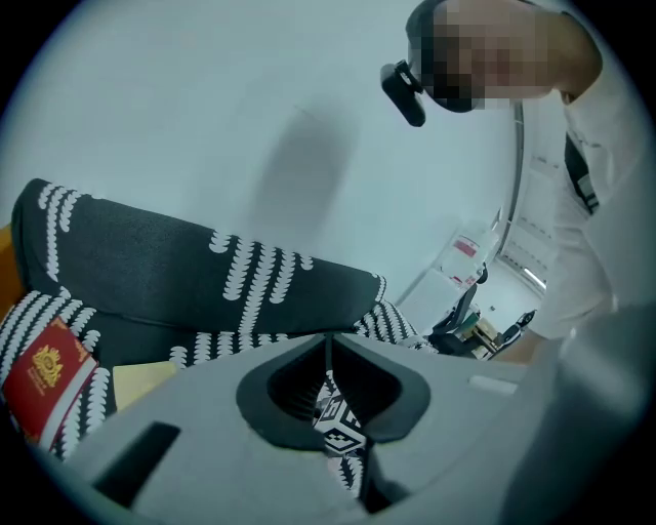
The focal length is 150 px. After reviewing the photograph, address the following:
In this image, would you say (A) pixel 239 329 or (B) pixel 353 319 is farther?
(B) pixel 353 319

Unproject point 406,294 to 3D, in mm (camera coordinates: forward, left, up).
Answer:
(1155, -631, -280)

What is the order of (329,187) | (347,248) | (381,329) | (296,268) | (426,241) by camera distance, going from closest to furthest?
1. (329,187)
2. (296,268)
3. (347,248)
4. (381,329)
5. (426,241)

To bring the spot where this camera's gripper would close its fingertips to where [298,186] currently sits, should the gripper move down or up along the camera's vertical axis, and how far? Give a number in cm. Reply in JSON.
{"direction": "up", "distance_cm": 25.9}

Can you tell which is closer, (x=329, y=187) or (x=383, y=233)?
(x=329, y=187)

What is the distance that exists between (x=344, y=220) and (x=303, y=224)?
0.149 meters

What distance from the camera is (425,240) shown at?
0.856 metres

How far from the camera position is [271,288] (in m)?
0.449

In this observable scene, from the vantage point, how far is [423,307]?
105.9cm

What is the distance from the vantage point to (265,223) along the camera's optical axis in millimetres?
418

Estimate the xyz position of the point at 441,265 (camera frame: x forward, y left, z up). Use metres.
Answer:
(1.063, -0.891, -0.039)

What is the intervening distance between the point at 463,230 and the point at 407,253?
625 millimetres

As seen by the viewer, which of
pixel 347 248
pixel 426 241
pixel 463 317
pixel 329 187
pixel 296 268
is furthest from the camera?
pixel 463 317

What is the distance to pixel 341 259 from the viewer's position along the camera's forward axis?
62.5cm

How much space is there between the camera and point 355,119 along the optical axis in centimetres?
34.9

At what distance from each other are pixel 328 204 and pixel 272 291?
1.060 feet

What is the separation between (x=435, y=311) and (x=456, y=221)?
68.7 centimetres

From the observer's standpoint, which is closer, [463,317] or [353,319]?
[353,319]

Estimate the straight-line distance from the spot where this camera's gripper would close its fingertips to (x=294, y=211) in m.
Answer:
0.396

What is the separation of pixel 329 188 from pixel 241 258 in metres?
0.325

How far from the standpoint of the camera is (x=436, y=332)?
122.2 cm

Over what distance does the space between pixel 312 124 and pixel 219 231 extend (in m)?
0.370

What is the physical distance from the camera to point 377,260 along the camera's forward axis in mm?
741

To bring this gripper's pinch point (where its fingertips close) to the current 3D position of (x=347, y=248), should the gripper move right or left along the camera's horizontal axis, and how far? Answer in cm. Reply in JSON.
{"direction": "right", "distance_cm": 7.1}

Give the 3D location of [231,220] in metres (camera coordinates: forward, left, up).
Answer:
(0.370, 0.260, 0.105)

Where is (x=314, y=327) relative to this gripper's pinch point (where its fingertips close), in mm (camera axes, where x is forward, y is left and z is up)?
(510, 67, -231)

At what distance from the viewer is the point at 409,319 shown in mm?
1122
